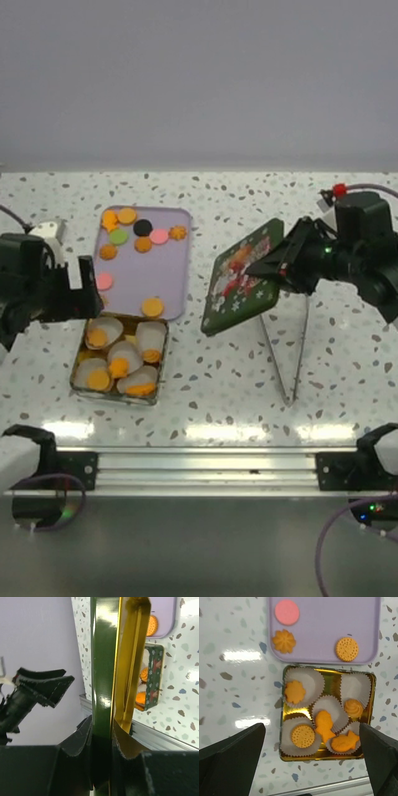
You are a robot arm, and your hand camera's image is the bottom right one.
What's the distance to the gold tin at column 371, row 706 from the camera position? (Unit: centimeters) Around 32.2 cm
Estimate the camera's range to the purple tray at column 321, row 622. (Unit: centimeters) Around 31.7 cm
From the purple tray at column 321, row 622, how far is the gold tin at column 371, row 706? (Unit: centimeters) Around 19.0 cm
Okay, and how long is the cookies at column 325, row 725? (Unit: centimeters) Around 5.7 cm
